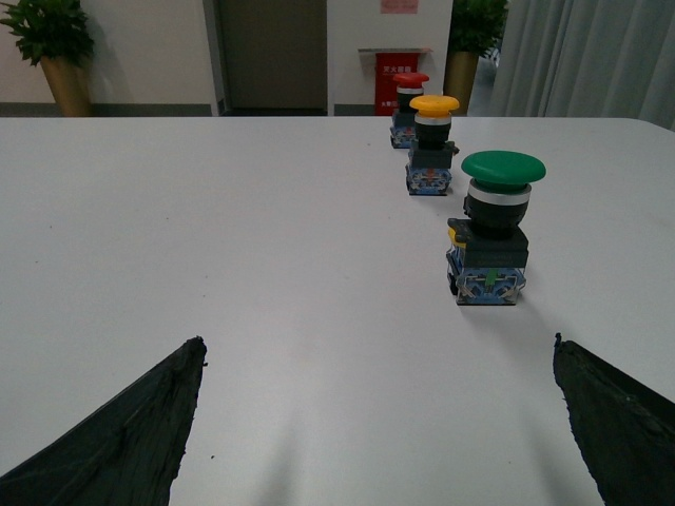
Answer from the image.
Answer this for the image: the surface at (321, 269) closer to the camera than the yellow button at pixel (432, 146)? Yes
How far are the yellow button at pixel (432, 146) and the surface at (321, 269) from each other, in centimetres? Roughly 14.9 centimetres
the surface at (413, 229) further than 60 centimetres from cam No
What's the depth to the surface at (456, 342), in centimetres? Roughly 21.2 centimetres
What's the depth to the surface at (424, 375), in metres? Roughly 0.194 metres
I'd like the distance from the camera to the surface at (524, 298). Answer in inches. Roughly 9.5 inches
